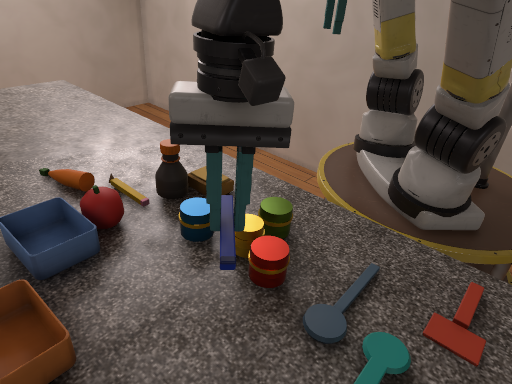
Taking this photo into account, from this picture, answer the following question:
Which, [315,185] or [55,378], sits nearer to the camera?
[55,378]

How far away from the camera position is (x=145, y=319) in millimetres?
483

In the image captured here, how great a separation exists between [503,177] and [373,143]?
392 millimetres

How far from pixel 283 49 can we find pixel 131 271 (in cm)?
250.8

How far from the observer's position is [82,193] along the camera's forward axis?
73.4 centimetres

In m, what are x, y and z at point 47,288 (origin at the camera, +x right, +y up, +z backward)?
(-0.300, -0.139, -0.516)

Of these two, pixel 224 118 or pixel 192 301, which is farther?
pixel 192 301

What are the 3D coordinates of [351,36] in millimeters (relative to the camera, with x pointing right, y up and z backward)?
(625, 1018, -2352)

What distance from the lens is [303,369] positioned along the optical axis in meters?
0.44

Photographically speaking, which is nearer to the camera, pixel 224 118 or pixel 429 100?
pixel 224 118

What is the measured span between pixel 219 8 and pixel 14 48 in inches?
137.05

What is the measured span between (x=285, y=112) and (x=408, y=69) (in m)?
0.69

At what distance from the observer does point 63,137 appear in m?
0.96

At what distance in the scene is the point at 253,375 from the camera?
0.43m

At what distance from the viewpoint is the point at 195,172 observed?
0.78m

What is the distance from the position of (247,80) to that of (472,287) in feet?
1.70

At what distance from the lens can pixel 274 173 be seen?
9.384 feet

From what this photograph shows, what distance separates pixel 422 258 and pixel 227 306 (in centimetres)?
35.9

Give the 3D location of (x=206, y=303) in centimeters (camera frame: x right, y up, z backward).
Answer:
(-7.1, -15.9, -51.4)

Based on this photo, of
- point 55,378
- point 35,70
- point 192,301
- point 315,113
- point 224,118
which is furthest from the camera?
point 35,70

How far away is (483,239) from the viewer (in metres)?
0.75

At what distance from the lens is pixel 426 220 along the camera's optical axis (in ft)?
2.45

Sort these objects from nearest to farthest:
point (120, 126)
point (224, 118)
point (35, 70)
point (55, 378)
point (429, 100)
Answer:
point (224, 118)
point (55, 378)
point (120, 126)
point (429, 100)
point (35, 70)
